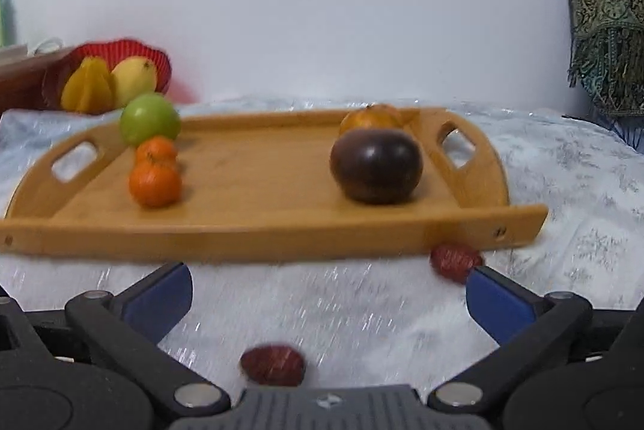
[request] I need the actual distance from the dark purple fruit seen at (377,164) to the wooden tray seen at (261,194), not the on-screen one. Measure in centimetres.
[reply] 9.3
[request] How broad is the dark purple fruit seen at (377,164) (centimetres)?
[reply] 6.2
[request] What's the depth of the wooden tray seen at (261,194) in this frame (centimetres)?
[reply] 32.6
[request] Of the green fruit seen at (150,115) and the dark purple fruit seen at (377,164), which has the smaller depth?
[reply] dark purple fruit
